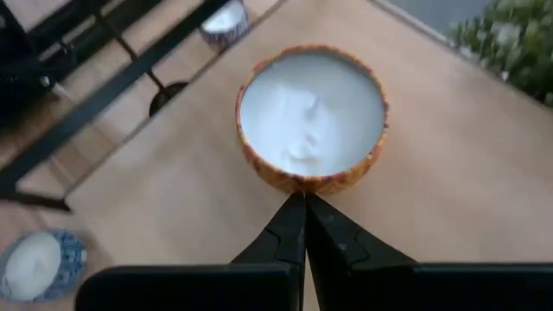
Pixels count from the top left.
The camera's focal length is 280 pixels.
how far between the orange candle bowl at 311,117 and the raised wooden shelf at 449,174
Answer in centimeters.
about 7 centimeters

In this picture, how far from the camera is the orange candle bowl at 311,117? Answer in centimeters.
about 11 centimeters

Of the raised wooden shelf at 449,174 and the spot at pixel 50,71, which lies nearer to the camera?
the raised wooden shelf at 449,174

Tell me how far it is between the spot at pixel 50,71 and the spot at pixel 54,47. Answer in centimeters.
about 4 centimeters

